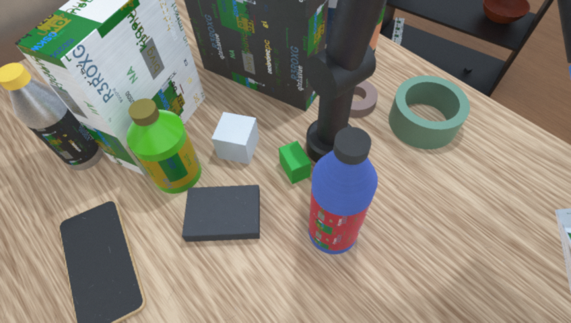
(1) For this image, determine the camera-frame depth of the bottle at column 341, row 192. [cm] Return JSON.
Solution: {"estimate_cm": 31.5}
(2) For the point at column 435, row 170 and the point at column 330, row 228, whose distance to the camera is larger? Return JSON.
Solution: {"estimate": "point at column 435, row 170"}
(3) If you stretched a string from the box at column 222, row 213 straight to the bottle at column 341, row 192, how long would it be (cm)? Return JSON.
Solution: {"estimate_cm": 19.1}
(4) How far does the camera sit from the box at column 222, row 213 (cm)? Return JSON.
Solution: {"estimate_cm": 45.0}
